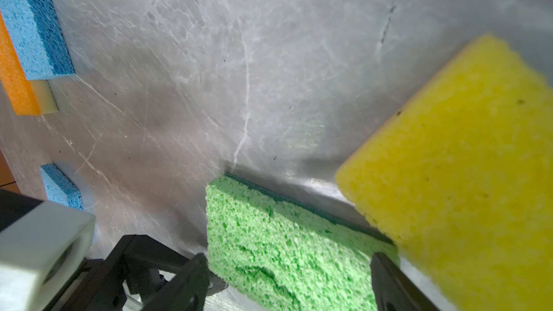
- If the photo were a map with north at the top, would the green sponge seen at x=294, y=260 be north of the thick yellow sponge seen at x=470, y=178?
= no
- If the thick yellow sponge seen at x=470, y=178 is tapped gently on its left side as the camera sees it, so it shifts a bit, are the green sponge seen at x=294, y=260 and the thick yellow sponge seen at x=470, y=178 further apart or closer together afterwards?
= further apart
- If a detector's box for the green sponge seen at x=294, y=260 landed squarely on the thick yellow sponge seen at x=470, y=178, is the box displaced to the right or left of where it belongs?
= right
